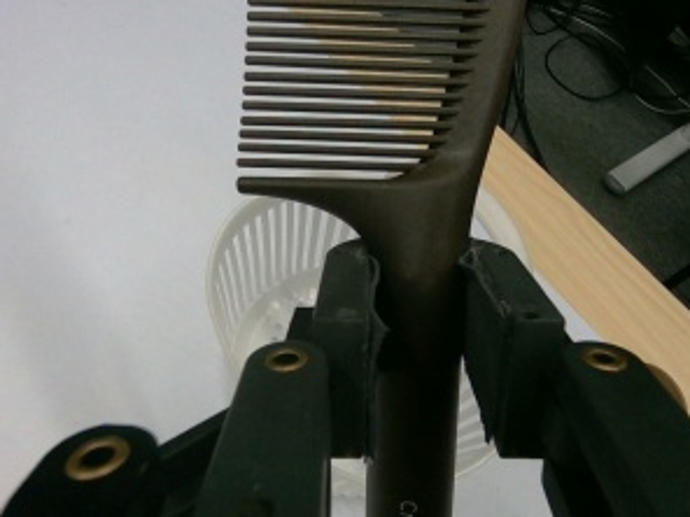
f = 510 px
What's the depth of the dark brown comb located at 406,122 in this frame? (Unit: cm) Roughly is fine.
Answer: About 8 centimeters.
Which of the spot at pixel 238,71 or the spot at pixel 75,194 is the shorter distance from the camera?
Answer: The spot at pixel 75,194.
What's the depth to the spot at pixel 71,5? (Unit: cm) Roughly is fine.
Answer: About 39 centimeters.
How far are the spot at pixel 138,19 and the spot at pixel 213,217 from each other? (Unit: cm) Roughly is fine.
Answer: About 19 centimeters.
Camera-wise, the spot at pixel 458,168 or the spot at pixel 138,19, which is closer?
Answer: The spot at pixel 458,168.
Guess how far the spot at pixel 129,15 is from the lens. (Unit: cm) Roughly is fine.
Answer: About 40 centimeters.
please estimate depth for the spot at pixel 213,217
(Unit: cm) Roughly is fine.
Answer: About 32 centimeters.
Any idea how far the spot at pixel 458,168 is from the dark brown comb located at 406,122? (Unit: cm) Roughly is fine.
Answer: About 1 centimeter.
